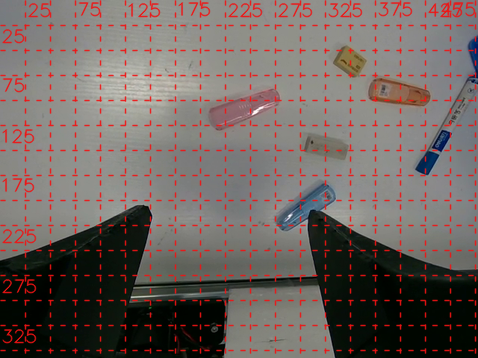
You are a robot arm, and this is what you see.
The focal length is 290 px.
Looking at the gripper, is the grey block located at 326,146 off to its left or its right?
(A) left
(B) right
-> B
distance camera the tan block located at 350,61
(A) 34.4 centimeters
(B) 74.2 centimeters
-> A
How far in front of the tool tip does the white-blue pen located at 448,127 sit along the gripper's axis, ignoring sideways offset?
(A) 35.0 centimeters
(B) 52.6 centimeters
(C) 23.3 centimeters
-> C
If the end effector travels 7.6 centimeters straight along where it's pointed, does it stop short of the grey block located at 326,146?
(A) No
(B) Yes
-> B
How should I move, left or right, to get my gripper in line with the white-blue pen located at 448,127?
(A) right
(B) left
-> A
